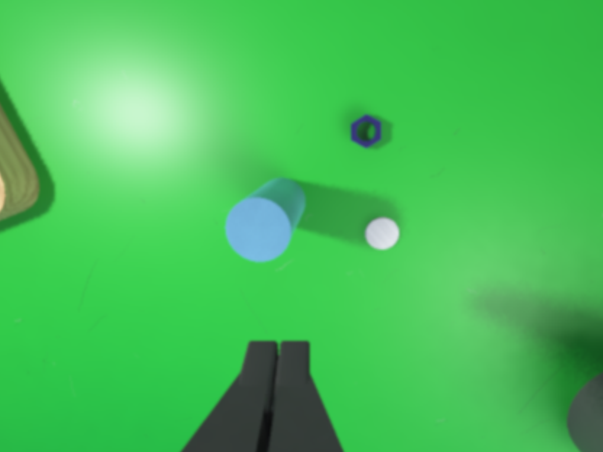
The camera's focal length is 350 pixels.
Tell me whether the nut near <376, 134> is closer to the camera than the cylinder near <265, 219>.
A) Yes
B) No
B) No
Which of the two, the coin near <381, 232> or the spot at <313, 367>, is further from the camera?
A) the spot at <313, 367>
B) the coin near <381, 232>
A) the spot at <313, 367>
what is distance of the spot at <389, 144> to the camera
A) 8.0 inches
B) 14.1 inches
A) 8.0 inches
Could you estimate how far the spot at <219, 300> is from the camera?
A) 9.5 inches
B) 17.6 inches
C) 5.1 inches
A) 9.5 inches
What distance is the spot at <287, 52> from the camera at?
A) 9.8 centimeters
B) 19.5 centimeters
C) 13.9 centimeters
B) 19.5 centimeters
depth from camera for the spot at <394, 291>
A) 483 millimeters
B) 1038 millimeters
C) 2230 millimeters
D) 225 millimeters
D) 225 millimeters
